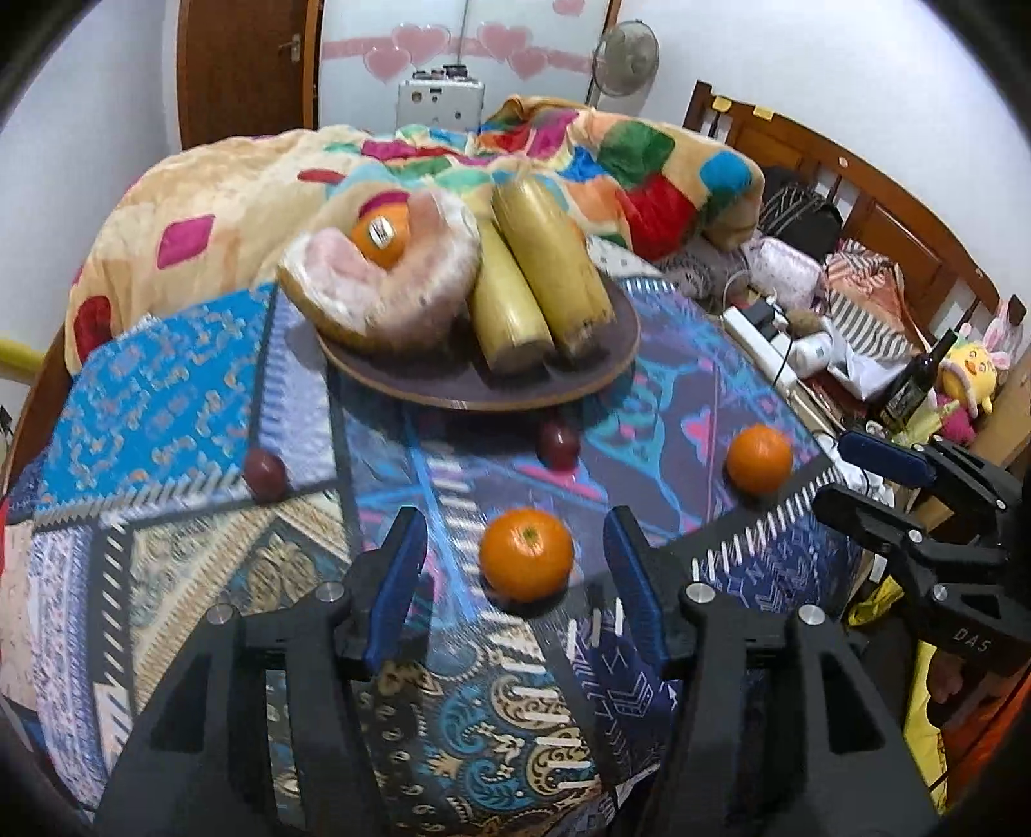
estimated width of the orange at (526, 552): 3.3 cm
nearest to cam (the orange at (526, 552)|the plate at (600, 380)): The orange
